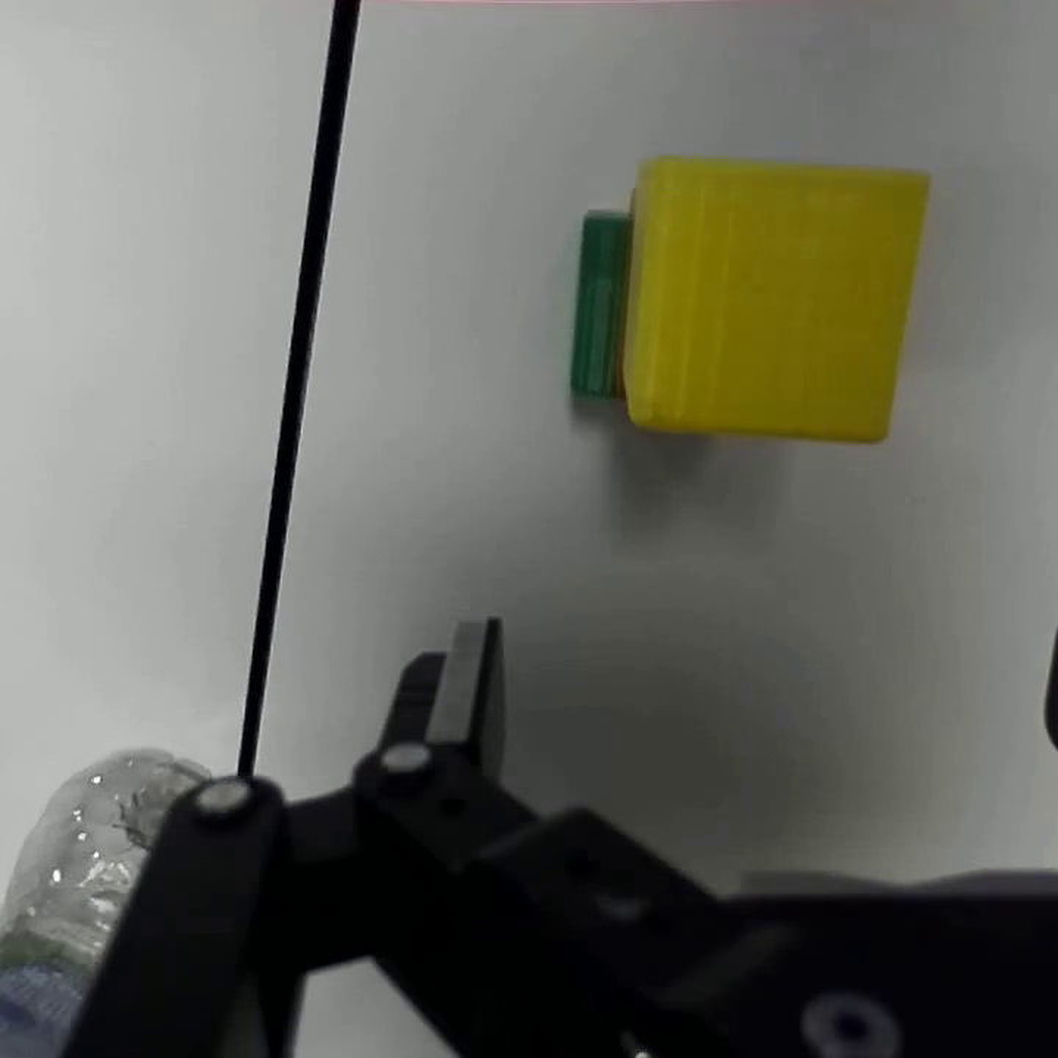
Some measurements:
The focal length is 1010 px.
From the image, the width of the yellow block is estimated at 5.0 cm.
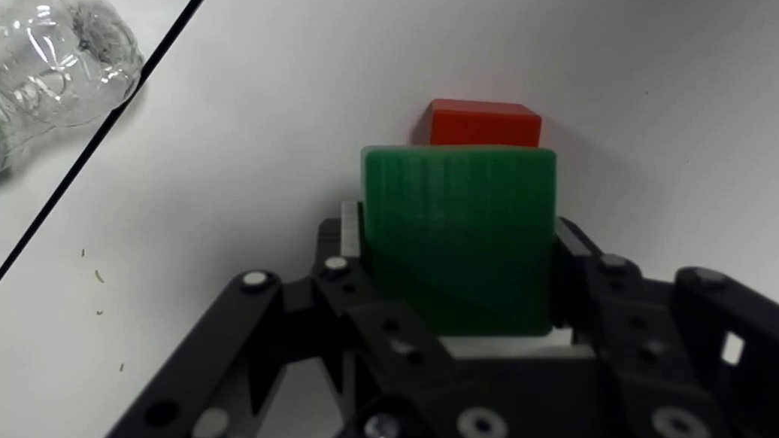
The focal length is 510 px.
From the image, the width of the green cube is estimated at 5.1 cm.
